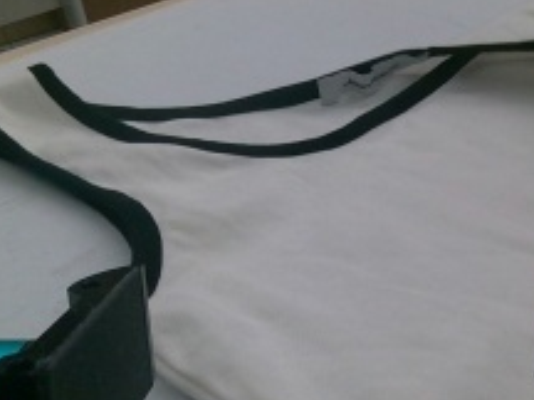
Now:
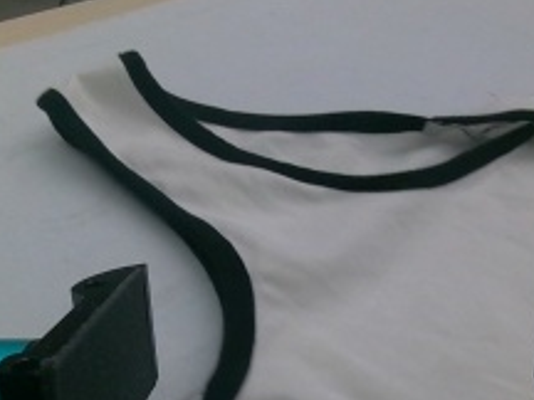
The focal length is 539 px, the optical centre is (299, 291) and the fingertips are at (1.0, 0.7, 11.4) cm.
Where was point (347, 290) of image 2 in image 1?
[256, 232]
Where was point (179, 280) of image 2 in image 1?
[97, 243]
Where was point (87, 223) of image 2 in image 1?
[13, 209]
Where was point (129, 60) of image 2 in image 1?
[39, 71]
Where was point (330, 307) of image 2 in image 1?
[238, 247]
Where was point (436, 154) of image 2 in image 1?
[337, 119]
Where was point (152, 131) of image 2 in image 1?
[66, 130]
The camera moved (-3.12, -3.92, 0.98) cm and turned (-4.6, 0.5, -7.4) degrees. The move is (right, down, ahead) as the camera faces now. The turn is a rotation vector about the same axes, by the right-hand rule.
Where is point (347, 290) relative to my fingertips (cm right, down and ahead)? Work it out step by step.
Match in image 1: (256, 232)
Lens distortion: small
Without the rotation = (256, 232) rotated by (4.6, -0.5, 7.4) degrees = (262, 182)
Parallax in y = 182 − 290 = -108 px
Pixels from centre = 182 − 291 = -109 px
Depth = (focal length × move down − pixels from centre × move ahead) / parallax = (539 × (-3.92) − (-109) × 0.98) / (-108) = (-2112.88 − (-106.82)) / (-108) = -2006.06 / (-108) = 18.6 cm
Right of the camera = (x − centre x) × depth / focal length = (347 − 299) × 18.6 / 539 = 1.7 cm
Down from the camera = (y − centre y) × depth / focal length = (290 − 291) × 18.6 / 539 = 0.0 cm
From the fingertips = (right, down, depth) − fingertips = (1.7, 0.0, 18.6) − (1.0, 0.7, 11.4) = (0.7, -0.7, 7.2) cm
Between the fingers? no
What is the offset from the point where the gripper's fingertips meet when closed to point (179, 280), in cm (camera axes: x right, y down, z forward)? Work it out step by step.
Match in image 1: (97, 243)
Lens distortion: small
Without the rotation = (97, 243) rotated by (4.6, -0.5, 7.4) degrees = (100, 172)
Parallax in y = 172 − 280 = -108 px
Pixels from centre = 172 − 291 = -119 px
Depth = (focal length × move down − pixels from centre × move ahead) / parallax = (539 × (-3.92) − (-119) × 0.98) / (-108) = (-2112.88 − (-116.62)) / (-108) = -1996.26 / (-108) = 18.5 cm
Right of the camera = (x − centre x) × depth / focal length = (179 − 299) × 18.5 / 539 = -4.1 cm
Down from the camera = (y − centre y) × depth / focal length = (280 − 291) × 18.5 / 539 = -0.4 cm
From the fingertips = (right, down, depth) − fingertips = (-4.1, -0.4, 18.5) − (1.0, 0.7, 11.4) = (-5.1, -1.1, 7.1) cm
Between the fingers? no
